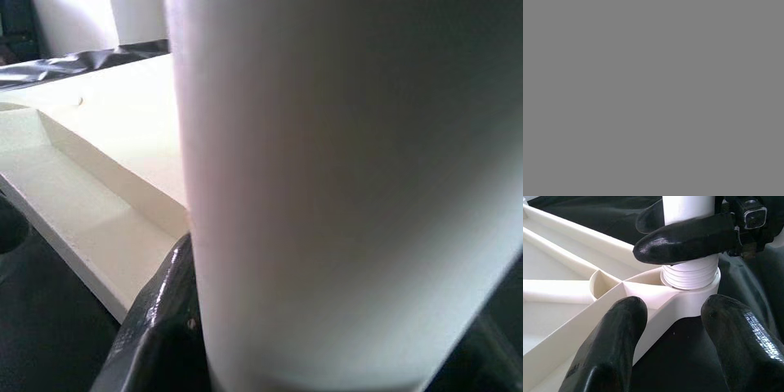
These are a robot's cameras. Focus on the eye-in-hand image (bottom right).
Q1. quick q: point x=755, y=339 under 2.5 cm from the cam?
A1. no

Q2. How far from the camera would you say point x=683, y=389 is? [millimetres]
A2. 128

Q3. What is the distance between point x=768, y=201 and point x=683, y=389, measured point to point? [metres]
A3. 0.12

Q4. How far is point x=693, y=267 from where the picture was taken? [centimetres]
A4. 13

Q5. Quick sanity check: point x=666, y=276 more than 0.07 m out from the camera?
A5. yes

